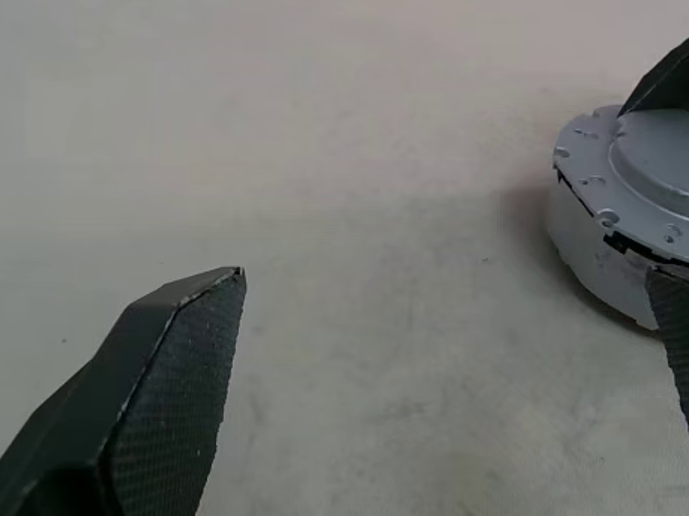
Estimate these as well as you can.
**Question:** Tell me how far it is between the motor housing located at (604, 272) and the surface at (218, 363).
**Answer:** roughly 13.3 cm

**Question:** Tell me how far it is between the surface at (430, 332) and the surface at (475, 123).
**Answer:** roughly 12.9 cm

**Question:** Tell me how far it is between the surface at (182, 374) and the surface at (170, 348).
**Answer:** roughly 0.5 cm

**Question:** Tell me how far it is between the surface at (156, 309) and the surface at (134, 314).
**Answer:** roughly 0.3 cm

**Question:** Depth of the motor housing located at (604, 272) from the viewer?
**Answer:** roughly 17.8 cm

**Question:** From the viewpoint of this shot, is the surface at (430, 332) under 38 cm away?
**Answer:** yes

